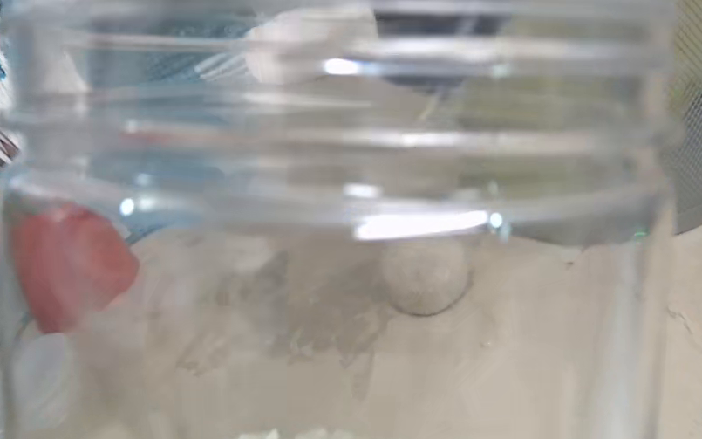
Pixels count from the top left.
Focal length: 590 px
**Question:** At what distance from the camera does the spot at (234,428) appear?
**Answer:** I'd say 6.8 centimeters.

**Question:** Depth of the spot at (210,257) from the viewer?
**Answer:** 7.0 centimeters, roughly.

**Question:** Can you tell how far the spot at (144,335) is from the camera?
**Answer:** Roughly 7.3 centimeters.

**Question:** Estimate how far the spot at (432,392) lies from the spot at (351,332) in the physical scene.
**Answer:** That's roughly 1.1 centimeters.

